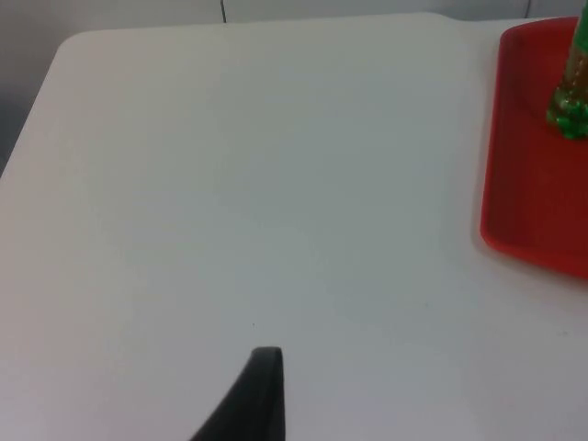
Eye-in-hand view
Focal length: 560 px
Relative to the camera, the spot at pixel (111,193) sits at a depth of 22 inches.
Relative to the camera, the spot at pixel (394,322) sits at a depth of 18 inches.
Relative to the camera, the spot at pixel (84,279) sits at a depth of 19 inches.
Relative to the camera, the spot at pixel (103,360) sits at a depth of 17 inches.
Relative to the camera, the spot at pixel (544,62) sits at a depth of 26 inches.
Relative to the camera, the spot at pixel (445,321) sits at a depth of 18 inches.
